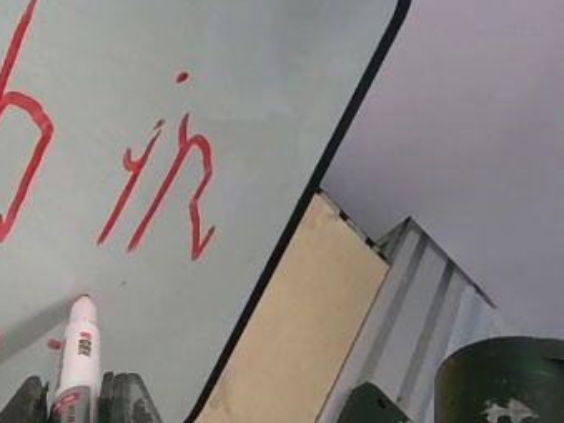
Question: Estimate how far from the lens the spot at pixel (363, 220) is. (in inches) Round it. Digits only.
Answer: 25

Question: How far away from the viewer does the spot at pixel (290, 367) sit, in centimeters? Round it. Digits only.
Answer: 42

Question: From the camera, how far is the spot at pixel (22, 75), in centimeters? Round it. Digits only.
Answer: 16

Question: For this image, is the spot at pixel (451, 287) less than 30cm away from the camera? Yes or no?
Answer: No.

